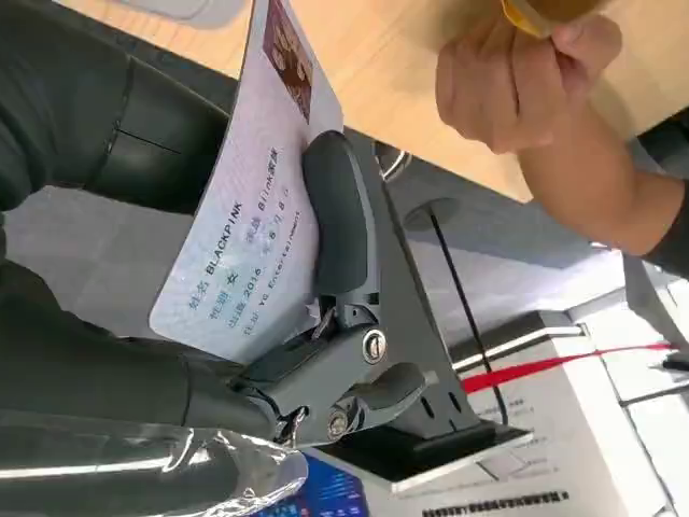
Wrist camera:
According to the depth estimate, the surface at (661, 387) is fourteen feet from the camera.
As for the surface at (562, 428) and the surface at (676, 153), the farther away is the surface at (562, 428).
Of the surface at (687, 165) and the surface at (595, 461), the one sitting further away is the surface at (595, 461).
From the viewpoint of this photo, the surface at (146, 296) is seven feet away.
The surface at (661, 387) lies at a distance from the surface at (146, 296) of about fifteen feet.
